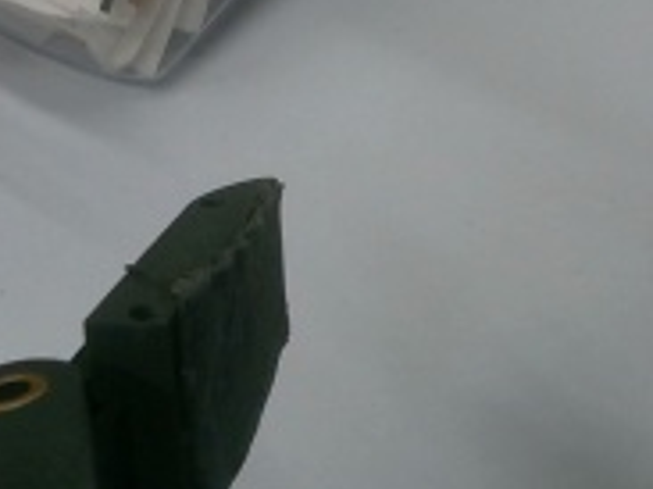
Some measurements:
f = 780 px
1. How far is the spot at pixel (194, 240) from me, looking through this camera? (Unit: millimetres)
Looks like 84 mm.
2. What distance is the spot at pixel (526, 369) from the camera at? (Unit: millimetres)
That's 141 mm.
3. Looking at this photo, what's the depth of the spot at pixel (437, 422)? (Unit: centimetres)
13.9 cm.
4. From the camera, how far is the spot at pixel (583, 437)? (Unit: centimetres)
It's about 13.3 cm away.
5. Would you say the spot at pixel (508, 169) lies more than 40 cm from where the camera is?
No.
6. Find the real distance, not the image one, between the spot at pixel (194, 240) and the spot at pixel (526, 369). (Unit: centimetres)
roughly 8.0 cm
